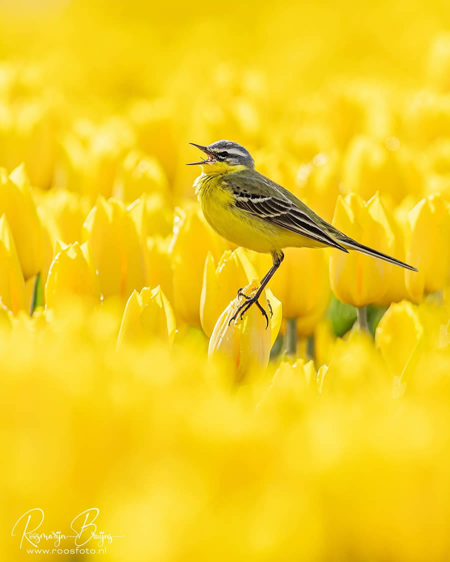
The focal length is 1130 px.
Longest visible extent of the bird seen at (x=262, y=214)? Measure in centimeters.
17.1cm

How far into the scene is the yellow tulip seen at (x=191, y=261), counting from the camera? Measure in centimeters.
63.9cm

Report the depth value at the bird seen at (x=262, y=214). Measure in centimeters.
77.5cm

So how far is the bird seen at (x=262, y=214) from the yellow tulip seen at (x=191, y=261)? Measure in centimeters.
14.8cm

